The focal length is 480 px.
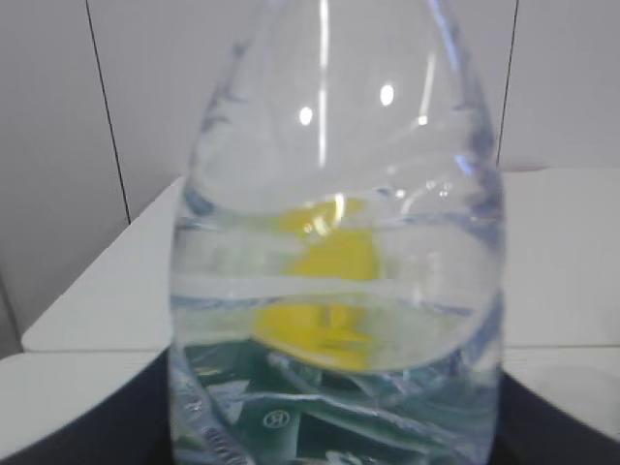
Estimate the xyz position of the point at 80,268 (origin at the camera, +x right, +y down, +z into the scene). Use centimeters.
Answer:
(-50.5, 11.5, 105.5)

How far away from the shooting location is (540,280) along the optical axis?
57.8 centimetres

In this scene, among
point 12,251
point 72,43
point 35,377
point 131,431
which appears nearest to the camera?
point 131,431

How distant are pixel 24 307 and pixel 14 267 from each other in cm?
10.3

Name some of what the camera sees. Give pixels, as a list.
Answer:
- water bottle (334, 243)

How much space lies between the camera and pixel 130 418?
73 mm

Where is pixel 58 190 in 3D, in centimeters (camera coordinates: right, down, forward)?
(-51.4, -5.3, 97.9)

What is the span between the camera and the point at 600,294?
546 mm

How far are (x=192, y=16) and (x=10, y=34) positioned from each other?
0.324 meters

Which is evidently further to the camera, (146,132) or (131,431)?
(146,132)

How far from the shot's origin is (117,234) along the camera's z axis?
3.366ft

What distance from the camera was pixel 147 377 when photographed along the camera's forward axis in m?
0.086

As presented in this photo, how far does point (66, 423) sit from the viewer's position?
388 mm

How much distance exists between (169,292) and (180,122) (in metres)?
0.482

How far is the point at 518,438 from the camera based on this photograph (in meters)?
0.066

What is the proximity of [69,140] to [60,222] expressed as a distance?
7.18 inches

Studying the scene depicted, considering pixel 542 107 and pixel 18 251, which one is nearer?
pixel 542 107

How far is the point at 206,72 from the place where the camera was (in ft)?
2.942
